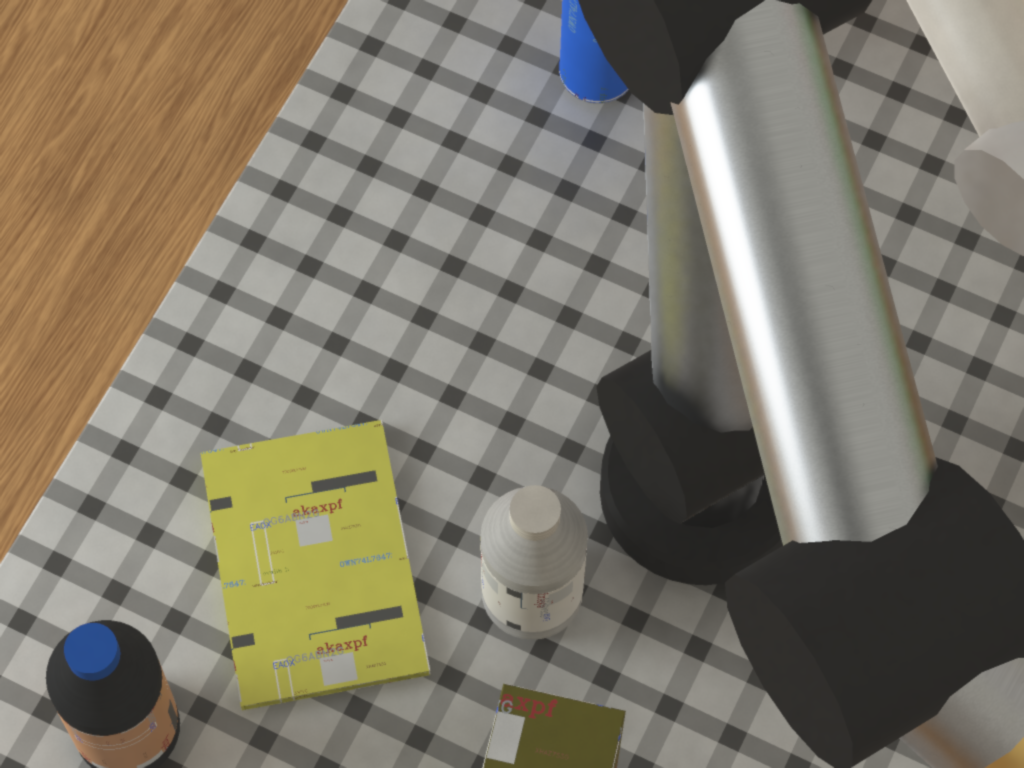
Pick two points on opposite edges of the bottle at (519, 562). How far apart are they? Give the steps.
Real span ≈ 6.2 cm
Endpoints: (481, 562), (585, 562)
Span in the image = 585 − 481 = 104 px
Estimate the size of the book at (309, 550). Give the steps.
Real span ≈ 17.5 cm
Endpoints: (288, 437), (336, 692)
Span in the image = √((336 − 288)² + (692 − 437)²) = 259 px
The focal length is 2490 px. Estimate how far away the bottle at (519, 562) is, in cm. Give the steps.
Depth = focal length × real span / span in the image = 2490 × 6.2 / 104 = 148.4 cm
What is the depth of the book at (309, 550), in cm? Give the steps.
Depth = focal length × real span / span in the image = 2490 × 17.5 / 259 = 168.2 cm
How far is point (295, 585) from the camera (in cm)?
157.4
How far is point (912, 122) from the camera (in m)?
1.73
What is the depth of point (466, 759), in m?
1.54
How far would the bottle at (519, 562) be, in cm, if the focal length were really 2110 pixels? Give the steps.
Depth = focal length × real span / span in the image = 2110 × 6.2 / 104 = 125.8 cm
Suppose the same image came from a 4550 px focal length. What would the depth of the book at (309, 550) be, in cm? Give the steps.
Depth = focal length × real span / span in the image = 4550 × 17.5 / 259 = 307.4 cm
